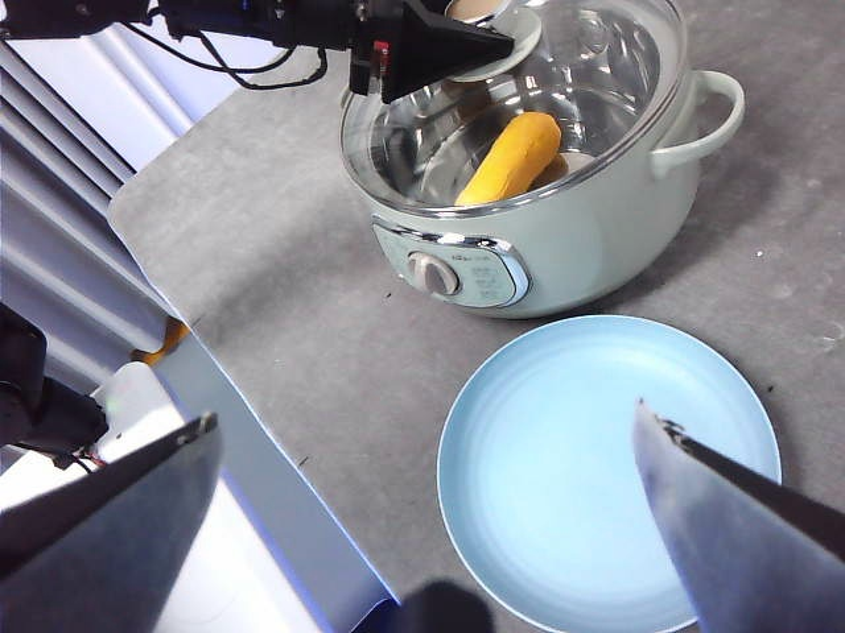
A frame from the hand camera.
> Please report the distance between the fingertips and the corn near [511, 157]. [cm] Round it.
35 centimetres
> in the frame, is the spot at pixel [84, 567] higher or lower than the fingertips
lower
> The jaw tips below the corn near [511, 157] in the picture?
yes
